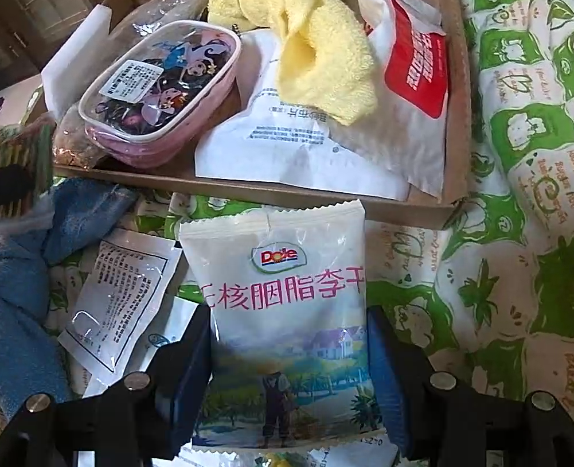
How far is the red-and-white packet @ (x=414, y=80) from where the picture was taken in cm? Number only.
14
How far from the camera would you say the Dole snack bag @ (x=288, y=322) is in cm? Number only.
11
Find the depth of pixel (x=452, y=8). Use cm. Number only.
16
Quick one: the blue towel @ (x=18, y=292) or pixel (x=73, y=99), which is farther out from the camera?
pixel (x=73, y=99)
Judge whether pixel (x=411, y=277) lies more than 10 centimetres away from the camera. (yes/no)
yes
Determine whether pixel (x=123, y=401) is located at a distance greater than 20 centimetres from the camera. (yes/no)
no
